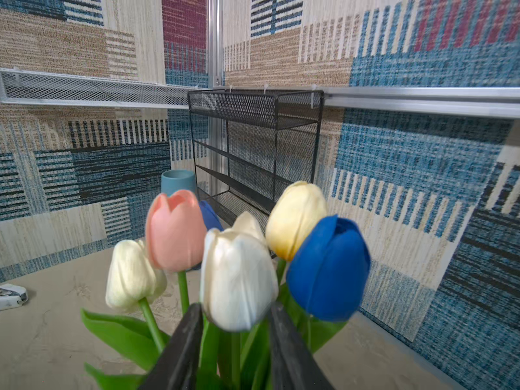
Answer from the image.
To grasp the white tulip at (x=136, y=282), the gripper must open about 3.3 cm.
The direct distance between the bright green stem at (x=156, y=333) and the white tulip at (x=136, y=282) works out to 2.9 cm.
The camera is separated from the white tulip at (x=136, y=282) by 12.7 cm.
